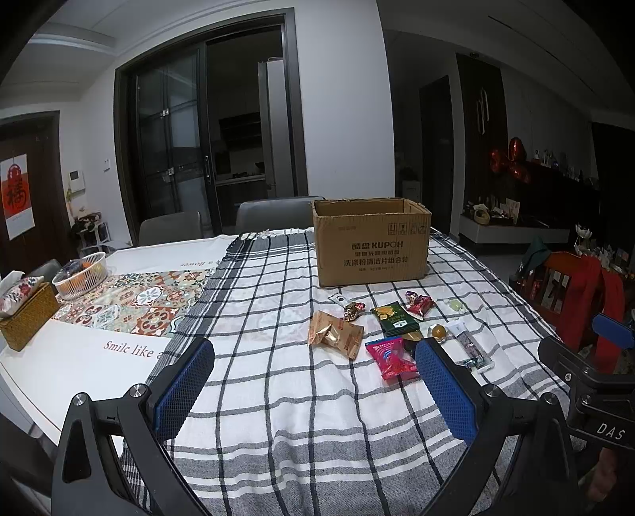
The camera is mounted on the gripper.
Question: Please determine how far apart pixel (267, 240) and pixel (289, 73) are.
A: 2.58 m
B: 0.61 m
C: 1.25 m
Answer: C

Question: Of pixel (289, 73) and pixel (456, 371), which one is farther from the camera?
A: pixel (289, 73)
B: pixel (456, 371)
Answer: A

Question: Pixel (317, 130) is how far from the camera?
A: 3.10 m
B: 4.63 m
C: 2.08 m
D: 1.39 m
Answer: D

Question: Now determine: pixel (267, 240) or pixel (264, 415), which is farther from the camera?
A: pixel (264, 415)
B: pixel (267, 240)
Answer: B

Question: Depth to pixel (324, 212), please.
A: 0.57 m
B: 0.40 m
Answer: A

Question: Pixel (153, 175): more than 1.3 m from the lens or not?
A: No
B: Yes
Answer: B

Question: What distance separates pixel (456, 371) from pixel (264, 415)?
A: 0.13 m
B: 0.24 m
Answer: B

